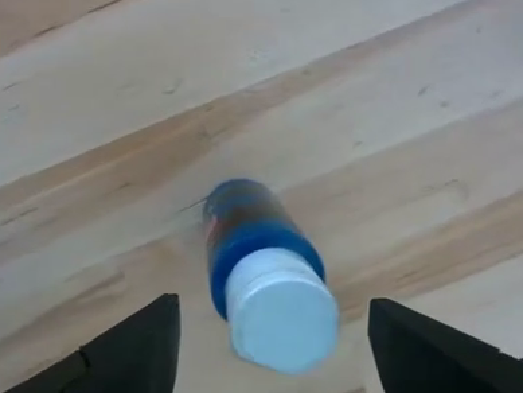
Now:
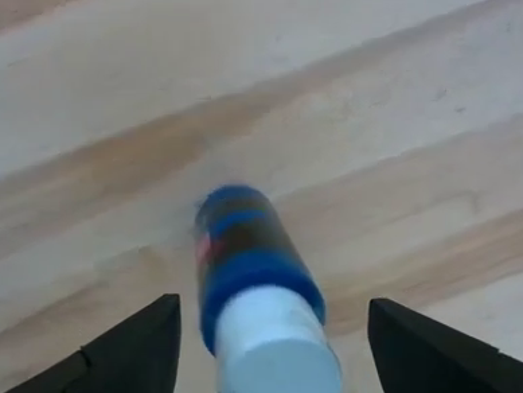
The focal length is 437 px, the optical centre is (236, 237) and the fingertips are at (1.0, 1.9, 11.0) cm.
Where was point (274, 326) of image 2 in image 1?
[279, 272]
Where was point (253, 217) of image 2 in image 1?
[255, 198]
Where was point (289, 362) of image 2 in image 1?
[292, 304]
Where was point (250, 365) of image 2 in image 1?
[257, 306]
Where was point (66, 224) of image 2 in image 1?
[83, 220]
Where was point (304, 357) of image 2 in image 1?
[306, 299]
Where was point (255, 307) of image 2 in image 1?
[260, 261]
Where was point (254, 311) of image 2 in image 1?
[259, 264]
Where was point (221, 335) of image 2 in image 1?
[230, 295]
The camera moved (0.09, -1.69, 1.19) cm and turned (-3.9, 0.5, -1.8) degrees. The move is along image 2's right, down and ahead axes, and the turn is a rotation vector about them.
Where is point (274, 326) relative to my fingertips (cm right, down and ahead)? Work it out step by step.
Match in image 1: (279, 272)
Lens distortion: small
Without the rotation = (279, 272) rotated by (3.9, -0.5, 1.8) degrees = (274, 243)
Shift in y = 243 - 326 = -83 px
Pixels from centre = 243 - 237 = 6 px
Depth = (focal length × move down - pixels from centre × move ahead) / shift = (437 × (-1.69) - 6 × 1.19) / (-83) = (-738.53 - 7.14) / (-83) = -745.67 / (-83) = 9.0 cm
Right of the camera = (x - centre x) × depth / focal length = (274 - 236) × 9.0 / 437 = 0.8 cm
Down from the camera = (y - centre y) × depth / focal length = (326 - 237) × 9.0 / 437 = 1.8 cm
From the fingertips = (right, down, depth) - fingertips = (0.8, 1.8, 9.0) - (1.0, 1.9, 11.0) = (-0.2, -0.1, -2.0) cm
Between the fingers? yes
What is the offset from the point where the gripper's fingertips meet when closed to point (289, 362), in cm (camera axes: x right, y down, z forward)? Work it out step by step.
Match in image 1: (292, 304)
Lens distortion: small
Without the rotation = (292, 304) rotated by (3.9, -0.5, 1.8) degrees = (286, 275)
Shift in y = 275 - 362 = -87 px
Pixels from centre = 275 - 237 = 38 px
Depth = (focal length × move down - pixels from centre × move ahead) / shift = (437 × (-1.69) - 38 × 1.19) / (-87) = (-738.53 - 45.22) / (-87) = -783.75 / (-87) = 9.0 cm
Right of the camera = (x - centre x) × depth / focal length = (289 - 236) × 9.0 / 437 = 1.1 cm
Down from the camera = (y - centre y) × depth / focal length = (362 - 237) × 9.0 / 437 = 2.6 cm
From the fingertips = (right, down, depth) - fingertips = (1.1, 2.6, 9.0) - (1.0, 1.9, 11.0) = (0.1, 0.7, -2.0) cm
Between the fingers? yes
